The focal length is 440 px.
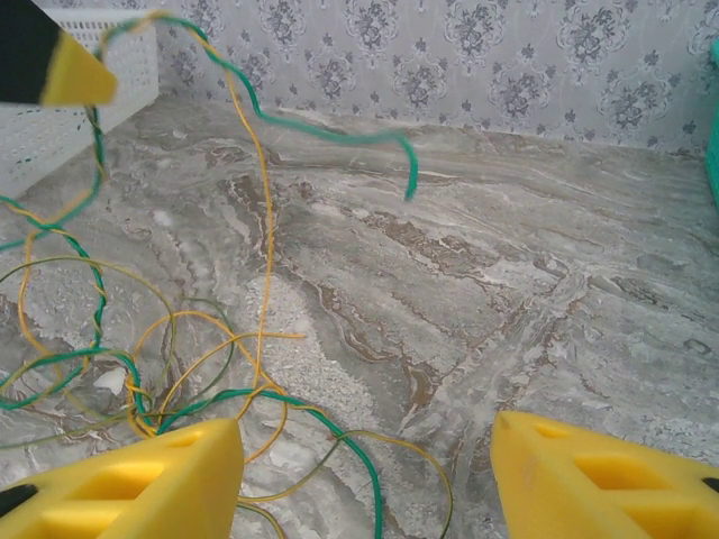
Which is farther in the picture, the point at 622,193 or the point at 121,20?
the point at 121,20

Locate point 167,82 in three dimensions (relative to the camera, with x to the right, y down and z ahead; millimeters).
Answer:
(-289, -281, 652)

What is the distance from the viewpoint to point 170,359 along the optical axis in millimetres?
292

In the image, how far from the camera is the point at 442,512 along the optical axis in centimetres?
21.5

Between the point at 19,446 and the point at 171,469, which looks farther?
the point at 19,446

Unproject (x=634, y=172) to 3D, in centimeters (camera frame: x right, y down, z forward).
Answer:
(26.6, -9.5, 42.3)

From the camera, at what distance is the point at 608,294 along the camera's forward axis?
311 mm

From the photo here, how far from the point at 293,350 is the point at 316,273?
7.5 cm

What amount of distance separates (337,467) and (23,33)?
24.9cm

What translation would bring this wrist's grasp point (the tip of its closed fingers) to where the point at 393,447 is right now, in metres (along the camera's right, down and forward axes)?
(0.017, 0.062, 0.147)

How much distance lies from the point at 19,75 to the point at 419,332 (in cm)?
25.1

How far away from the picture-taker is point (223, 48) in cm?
58.4

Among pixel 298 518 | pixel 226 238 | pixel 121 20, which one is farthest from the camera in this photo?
pixel 121 20

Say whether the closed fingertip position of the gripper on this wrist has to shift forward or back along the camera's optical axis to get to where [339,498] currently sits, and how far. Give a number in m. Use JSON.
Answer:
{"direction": "forward", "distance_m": 0.129}

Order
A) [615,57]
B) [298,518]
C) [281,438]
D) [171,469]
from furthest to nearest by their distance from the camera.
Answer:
[615,57] > [281,438] > [298,518] > [171,469]

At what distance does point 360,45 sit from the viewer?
517mm

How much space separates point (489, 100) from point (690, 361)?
0.353m

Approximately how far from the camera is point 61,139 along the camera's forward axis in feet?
1.550

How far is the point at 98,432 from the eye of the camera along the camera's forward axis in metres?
0.256

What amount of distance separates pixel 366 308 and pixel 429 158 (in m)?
0.218

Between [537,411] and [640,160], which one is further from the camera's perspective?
[640,160]

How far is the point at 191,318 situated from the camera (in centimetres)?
31.8

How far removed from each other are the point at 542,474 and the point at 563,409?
0.207 m

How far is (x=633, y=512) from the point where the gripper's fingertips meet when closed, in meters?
0.050

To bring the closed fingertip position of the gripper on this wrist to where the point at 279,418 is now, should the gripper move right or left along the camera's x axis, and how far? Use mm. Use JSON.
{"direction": "left", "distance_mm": 49}

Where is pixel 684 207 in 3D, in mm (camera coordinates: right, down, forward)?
(283, -55, 379)

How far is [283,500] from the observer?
223mm
